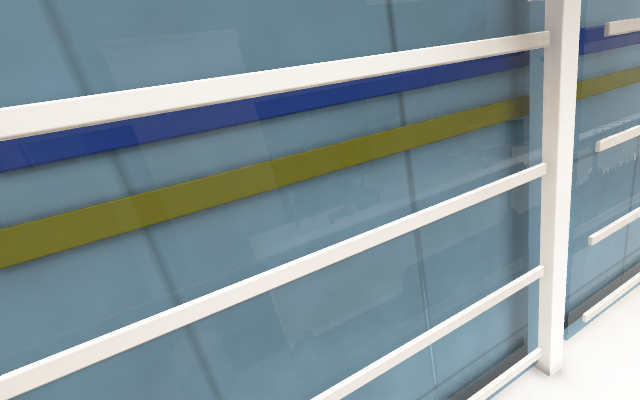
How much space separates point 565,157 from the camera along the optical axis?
0.356m

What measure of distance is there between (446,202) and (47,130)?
31.9 centimetres

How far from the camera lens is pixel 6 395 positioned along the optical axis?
6.35 inches

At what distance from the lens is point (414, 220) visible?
0.856 feet

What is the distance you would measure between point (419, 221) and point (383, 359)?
15.7 cm

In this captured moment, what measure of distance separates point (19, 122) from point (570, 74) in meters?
0.530

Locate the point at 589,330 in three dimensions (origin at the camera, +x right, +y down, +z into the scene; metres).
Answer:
(0.543, 0.263, 0.521)

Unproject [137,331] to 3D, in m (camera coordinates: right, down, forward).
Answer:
(-0.129, 0.093, 0.183)

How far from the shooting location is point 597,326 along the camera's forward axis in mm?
525

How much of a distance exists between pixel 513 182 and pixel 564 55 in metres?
0.171

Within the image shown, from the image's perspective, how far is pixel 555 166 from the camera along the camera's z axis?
35.5cm

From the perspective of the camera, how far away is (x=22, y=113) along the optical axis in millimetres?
142

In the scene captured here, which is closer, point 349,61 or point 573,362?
point 349,61

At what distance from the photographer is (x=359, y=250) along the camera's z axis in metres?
0.242

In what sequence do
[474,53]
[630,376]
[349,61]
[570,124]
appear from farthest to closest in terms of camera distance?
1. [630,376]
2. [570,124]
3. [474,53]
4. [349,61]

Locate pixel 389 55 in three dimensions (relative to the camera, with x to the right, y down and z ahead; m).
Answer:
(0.059, -0.122, 0.218)

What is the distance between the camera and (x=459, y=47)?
0.244 m

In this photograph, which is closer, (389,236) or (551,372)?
(389,236)

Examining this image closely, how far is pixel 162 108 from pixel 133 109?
0.016m

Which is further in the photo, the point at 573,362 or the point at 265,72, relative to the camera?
the point at 573,362

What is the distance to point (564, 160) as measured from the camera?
357 mm

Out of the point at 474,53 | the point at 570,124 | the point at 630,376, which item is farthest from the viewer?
the point at 630,376

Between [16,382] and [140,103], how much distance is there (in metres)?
0.191
